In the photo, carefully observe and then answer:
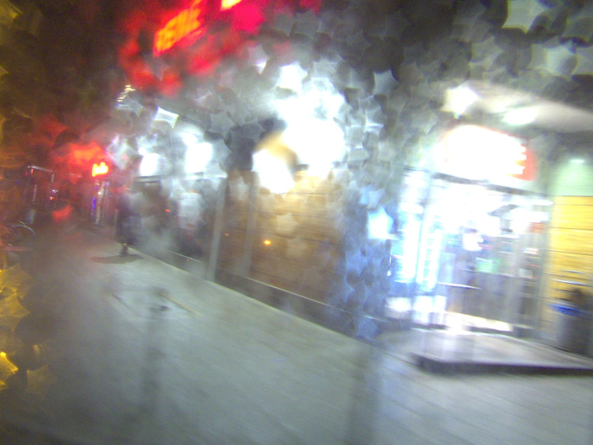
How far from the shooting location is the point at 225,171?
8.22m

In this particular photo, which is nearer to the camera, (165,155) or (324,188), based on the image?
(324,188)

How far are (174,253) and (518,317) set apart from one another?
8.03 meters

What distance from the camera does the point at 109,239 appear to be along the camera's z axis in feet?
47.6

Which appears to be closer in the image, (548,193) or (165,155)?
(548,193)

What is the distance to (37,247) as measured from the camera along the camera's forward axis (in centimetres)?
983

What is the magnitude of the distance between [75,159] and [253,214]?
671 inches

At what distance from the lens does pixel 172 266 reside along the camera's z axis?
9674mm

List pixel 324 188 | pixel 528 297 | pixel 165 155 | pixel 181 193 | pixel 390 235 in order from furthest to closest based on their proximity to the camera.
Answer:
pixel 165 155
pixel 181 193
pixel 528 297
pixel 324 188
pixel 390 235

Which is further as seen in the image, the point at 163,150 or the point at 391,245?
the point at 163,150

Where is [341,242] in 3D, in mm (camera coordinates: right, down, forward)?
(680, 293, 5531)

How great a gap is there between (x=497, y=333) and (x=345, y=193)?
11.0 ft

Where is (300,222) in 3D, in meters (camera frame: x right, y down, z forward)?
(0.06, 0.00, 6.26)

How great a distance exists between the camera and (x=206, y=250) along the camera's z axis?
8464 millimetres

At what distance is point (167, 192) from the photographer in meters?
10.8

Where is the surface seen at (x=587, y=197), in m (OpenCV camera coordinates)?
(4.52, -0.37, 5.83)

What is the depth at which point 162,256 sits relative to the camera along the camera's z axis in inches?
416

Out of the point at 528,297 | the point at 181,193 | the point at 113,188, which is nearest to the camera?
the point at 528,297

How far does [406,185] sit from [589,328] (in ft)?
11.1

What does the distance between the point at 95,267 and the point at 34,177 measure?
5.85 metres

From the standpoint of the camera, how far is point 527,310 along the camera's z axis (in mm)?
6396

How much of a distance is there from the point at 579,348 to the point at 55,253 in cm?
1137

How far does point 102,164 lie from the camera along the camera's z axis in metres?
17.0
